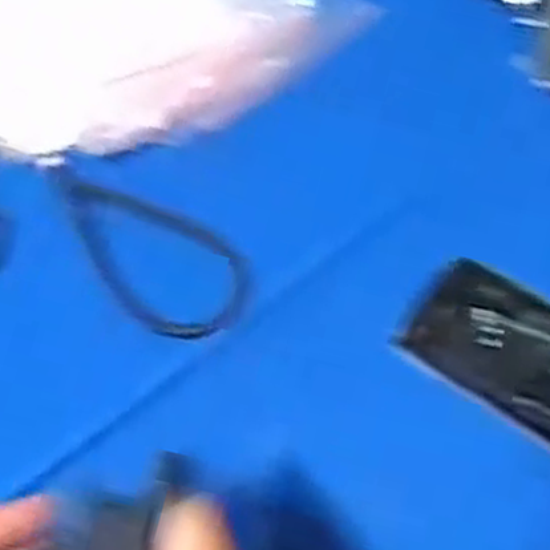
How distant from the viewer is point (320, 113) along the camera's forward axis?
68.2 cm

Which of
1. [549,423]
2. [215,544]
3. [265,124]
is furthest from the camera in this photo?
[265,124]

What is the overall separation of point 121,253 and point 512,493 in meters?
0.264

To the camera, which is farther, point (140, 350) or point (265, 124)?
point (265, 124)

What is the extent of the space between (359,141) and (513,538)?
0.268 meters

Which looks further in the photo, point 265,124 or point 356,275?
point 265,124

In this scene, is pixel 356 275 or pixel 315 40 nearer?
pixel 356 275

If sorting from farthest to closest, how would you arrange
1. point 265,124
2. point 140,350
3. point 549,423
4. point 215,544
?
point 265,124
point 140,350
point 549,423
point 215,544

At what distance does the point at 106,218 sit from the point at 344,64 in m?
0.183

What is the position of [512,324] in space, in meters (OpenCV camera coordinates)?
(0.125, 0.026, 0.552)

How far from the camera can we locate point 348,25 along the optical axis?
688mm

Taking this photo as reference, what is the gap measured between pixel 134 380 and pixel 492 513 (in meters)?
0.203

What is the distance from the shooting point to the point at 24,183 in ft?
2.173

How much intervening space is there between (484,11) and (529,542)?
34.4 centimetres

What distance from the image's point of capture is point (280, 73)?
685mm

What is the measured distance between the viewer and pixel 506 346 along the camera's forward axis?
0.558 m

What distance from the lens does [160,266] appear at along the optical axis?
0.630 metres

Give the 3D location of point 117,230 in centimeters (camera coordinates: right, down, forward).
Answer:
(-9.5, -2.8, 64.9)

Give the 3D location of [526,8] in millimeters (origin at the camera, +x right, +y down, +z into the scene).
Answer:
(168, -178, 684)

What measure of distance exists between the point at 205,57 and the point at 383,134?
127mm

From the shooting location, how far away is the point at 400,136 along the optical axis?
0.684 metres

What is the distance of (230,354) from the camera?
602mm

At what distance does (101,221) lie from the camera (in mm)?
654
